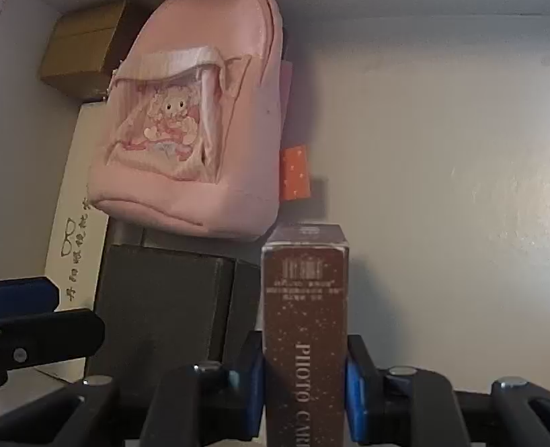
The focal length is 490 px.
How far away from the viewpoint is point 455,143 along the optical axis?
0.674 feet

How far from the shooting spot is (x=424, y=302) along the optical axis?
20.0 cm

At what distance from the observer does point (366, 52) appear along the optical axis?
233mm

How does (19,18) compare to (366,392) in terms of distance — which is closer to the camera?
(366,392)

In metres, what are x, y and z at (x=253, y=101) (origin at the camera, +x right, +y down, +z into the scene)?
(-0.009, -0.049, 0.199)

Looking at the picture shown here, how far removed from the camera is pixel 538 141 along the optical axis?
187mm

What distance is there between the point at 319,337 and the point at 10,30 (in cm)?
24.8

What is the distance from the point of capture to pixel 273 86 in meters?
0.206

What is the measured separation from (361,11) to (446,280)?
0.441 ft

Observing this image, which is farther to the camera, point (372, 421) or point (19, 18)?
point (19, 18)

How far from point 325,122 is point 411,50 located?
5.4 cm

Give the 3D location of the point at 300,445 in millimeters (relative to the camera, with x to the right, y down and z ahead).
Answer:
(6, 57, 120)

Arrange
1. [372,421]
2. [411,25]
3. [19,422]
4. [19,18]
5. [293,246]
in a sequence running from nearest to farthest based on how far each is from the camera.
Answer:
[19,422]
[372,421]
[293,246]
[411,25]
[19,18]

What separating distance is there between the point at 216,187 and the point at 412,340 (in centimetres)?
10.1

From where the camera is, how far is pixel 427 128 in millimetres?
213

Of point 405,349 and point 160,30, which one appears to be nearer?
point 405,349

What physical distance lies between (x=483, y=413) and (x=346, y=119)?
0.559 feet

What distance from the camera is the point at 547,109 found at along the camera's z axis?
0.614 feet

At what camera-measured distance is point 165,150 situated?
20.8 centimetres

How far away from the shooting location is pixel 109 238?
0.836ft

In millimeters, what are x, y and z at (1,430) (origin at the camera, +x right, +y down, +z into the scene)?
(-44, 33, 68)

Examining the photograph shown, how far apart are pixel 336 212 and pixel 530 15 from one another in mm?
130

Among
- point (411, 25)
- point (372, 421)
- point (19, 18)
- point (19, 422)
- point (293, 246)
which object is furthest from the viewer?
point (19, 18)
